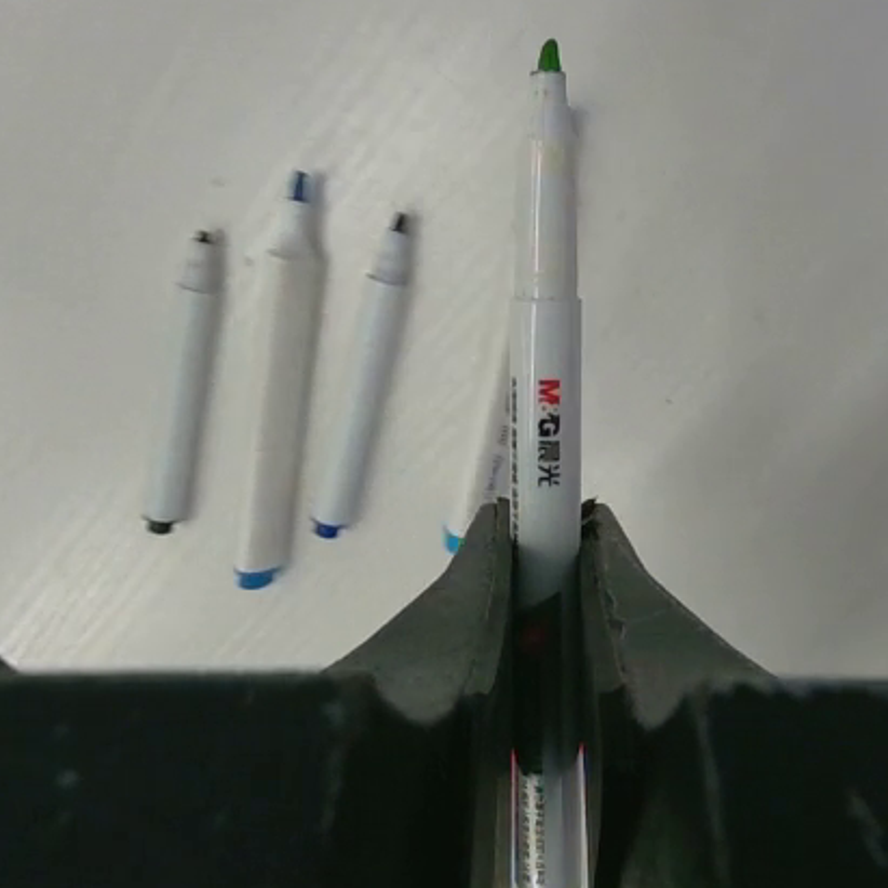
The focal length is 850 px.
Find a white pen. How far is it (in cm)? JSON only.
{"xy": [385, 281], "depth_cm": 20.3}
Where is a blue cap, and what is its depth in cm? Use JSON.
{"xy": [251, 580], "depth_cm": 22.9}
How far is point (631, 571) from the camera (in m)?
0.109
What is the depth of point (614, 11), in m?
0.183
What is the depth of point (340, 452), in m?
0.216
